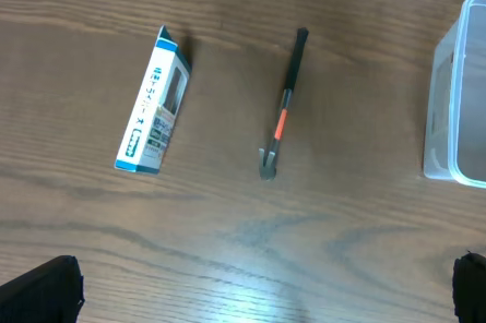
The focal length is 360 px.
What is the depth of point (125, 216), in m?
0.404
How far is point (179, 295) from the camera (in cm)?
39.0
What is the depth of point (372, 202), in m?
0.400
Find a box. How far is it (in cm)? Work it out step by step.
Position in the image: (167, 75)
Edge pixels: (135, 171), (177, 47)
Size in the image = sqrt((177 - 135)^2 + (171 - 47)^2) = 131 px
Real size: about 13.0 cm
Depth = focal length * real size / size in the image = 360 * 13.0 / 131 = 35.7 cm
